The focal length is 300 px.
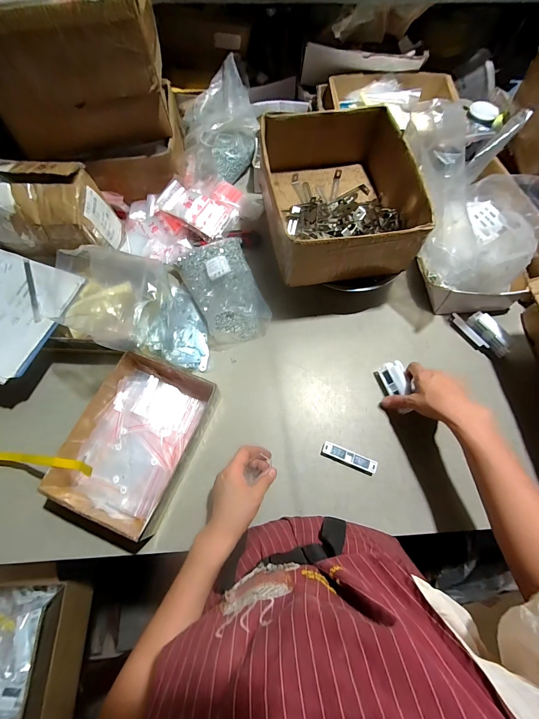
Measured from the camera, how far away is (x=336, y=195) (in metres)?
0.661

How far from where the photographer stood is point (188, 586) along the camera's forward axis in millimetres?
374

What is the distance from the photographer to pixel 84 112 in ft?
1.845

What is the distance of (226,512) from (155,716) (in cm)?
20.6

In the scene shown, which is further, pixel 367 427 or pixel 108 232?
pixel 108 232

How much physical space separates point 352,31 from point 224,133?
1.193 feet

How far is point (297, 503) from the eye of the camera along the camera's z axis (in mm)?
513

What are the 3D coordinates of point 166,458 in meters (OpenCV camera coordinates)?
(-0.171, 0.165, 0.506)

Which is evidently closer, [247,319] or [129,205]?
[247,319]

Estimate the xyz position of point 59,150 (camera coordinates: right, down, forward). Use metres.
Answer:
(-0.423, -0.421, 0.613)

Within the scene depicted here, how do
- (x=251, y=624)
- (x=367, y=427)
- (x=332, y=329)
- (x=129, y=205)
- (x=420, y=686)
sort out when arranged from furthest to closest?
(x=129, y=205), (x=332, y=329), (x=367, y=427), (x=251, y=624), (x=420, y=686)

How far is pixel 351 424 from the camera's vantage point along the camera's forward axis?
558 mm

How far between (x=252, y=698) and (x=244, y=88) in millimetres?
1002

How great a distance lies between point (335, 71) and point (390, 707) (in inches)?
41.06

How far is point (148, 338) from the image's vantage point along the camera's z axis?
1.934 ft

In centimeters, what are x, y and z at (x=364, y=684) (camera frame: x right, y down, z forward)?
(5.8, 20.0, 18.7)

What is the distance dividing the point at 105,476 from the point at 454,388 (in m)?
0.575

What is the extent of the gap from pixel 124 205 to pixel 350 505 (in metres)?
0.771

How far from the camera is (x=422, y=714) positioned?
0.173m

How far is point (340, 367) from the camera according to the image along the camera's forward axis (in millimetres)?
597

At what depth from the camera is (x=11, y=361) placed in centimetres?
50.0

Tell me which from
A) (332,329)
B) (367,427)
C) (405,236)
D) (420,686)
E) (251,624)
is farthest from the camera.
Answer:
(332,329)

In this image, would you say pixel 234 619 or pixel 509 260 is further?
pixel 509 260
